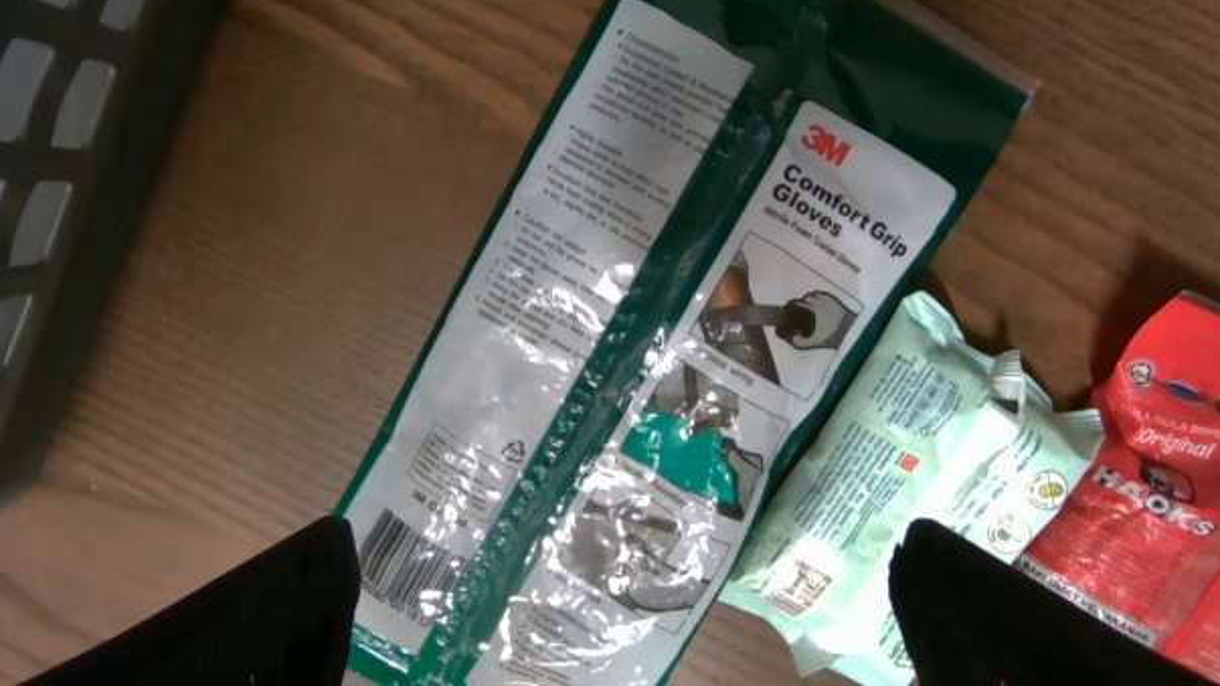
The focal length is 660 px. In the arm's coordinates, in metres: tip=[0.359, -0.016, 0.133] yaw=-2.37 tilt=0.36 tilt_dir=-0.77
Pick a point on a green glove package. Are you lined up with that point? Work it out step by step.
Green glove package: pixel (765, 146)
Where the gripper would land: (621, 385)
Gap right in the picture ≈ 0.046 m
Gap up in the picture ≈ 0.078 m
Picture right, in the arm's axes = (cos(yaw), sin(yaw)) = (cos(-2.37), sin(-2.37)) = (-0.717, -0.697)
Picture up, in the arm's axes = (-sin(yaw), cos(yaw)) = (0.697, -0.717)
Move = gap right × picture right + gap up × picture up = 0.046 × (-0.717, -0.697) + 0.078 × (0.697, -0.717) = (0.021, -0.088) m
Goal = tip + move = (0.359, -0.016) + (0.021, -0.088) = (0.380, -0.104) m
Distance to move = √(0.021² + (-0.088)²) = 0.090 m
Lined up (within 0.02 m)? 0.090 ≥ 0.02, so no
